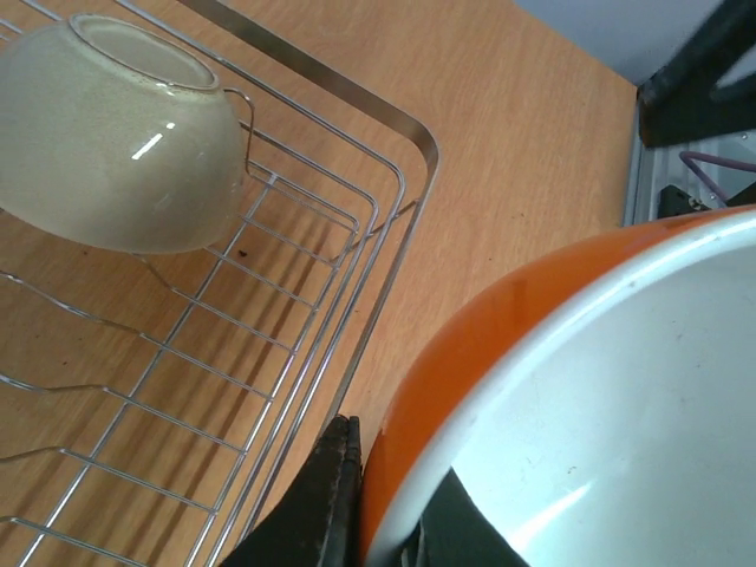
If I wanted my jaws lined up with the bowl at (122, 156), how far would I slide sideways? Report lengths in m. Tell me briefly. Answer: For the bowl at (122, 156): 0.097 meters to the left.
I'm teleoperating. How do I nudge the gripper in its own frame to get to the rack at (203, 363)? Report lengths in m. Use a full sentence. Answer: Shift 0.102 meters to the left, 0.089 meters down and 0.148 meters forward.
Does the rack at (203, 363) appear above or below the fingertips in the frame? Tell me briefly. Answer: The rack at (203, 363) appears above the fingertips in the frame.
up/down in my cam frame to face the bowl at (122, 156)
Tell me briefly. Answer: Up, as the camera sees it.
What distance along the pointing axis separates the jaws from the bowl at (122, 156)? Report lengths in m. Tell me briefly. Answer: 0.102 meters more.
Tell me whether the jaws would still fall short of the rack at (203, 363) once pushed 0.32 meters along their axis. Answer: No.
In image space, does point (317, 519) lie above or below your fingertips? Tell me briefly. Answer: In the image, point (317, 519) is below the fingertips.
